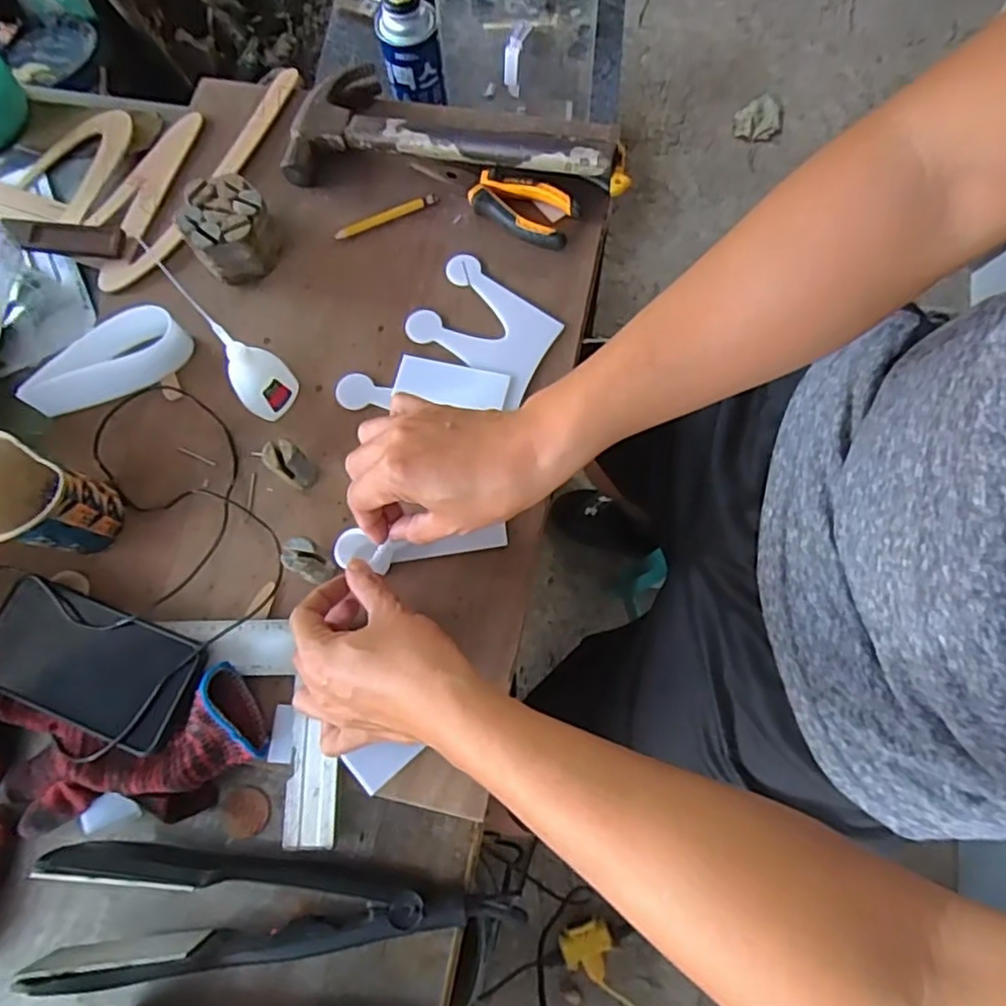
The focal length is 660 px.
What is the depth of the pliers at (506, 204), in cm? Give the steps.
Edges: (412, 166), (564, 232)
Real size across the line of sight ≈ 14.6 cm
Size in pixels = √((564 − 412)² + (232 − 166)²) = 166 px
Depth = focal length × real size ÷ size in pixels = 660 × 14.6 ÷ 166 = 58.0 cm
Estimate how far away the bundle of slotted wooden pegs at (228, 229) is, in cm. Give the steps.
Edges: (198, 180), (257, 282)
Real size across the line of sight ≈ 10.2 cm
Size in pixels = √((257 − 198)² + (282 − 180)²) = 118 px
Depth = focal length × real size ÷ size in pixels = 660 × 10.2 ÷ 118 = 57.1 cm
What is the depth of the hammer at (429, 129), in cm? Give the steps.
Edges: (289, 135), (616, 131)
Real size across the line of sight ≈ 29.3 cm
Size in pixels = √((616 − 289)² + (135 − 131)²) = 327 px
Depth = focal length × real size ÷ size in pixels = 660 × 29.3 ÷ 327 = 59.1 cm
